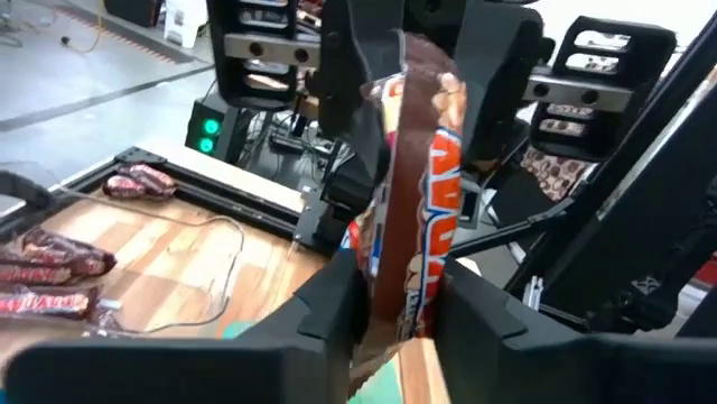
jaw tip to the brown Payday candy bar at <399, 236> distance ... 34 millimetres
